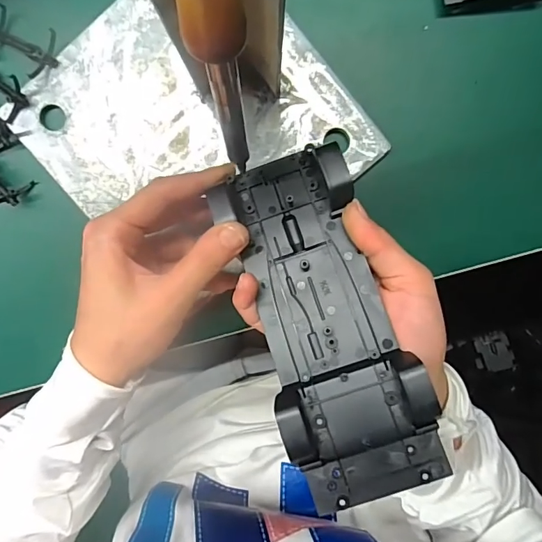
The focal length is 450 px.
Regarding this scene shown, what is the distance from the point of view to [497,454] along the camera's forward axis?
11.77 inches

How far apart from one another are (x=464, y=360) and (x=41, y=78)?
36.38 inches

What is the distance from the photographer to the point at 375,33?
310 millimetres

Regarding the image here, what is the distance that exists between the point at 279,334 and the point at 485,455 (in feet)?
0.551

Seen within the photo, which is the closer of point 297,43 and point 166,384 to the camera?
point 297,43

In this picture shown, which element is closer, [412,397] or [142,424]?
[412,397]

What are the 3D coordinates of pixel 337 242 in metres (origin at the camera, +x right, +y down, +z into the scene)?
(0.038, -0.017, 0.259)

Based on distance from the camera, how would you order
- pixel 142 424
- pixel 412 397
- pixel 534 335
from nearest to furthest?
pixel 412 397, pixel 142 424, pixel 534 335

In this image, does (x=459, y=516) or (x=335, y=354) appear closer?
(x=335, y=354)

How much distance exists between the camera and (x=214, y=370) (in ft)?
1.486

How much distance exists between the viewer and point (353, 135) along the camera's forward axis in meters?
0.312

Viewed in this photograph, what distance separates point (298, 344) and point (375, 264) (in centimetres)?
6.2

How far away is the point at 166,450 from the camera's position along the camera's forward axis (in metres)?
0.437

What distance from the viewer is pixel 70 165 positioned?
1.039ft

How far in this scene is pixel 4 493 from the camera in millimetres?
294

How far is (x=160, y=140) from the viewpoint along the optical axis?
31.3cm

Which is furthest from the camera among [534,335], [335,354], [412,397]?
[534,335]

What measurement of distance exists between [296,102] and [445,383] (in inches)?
8.13

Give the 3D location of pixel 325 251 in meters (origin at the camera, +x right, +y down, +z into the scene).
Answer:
(0.032, -0.011, 0.259)

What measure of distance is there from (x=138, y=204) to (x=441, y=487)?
0.260 metres

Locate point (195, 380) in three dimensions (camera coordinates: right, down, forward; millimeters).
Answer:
(-77, 111, 455)

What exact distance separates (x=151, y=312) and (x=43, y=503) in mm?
151

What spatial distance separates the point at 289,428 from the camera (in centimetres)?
22.8
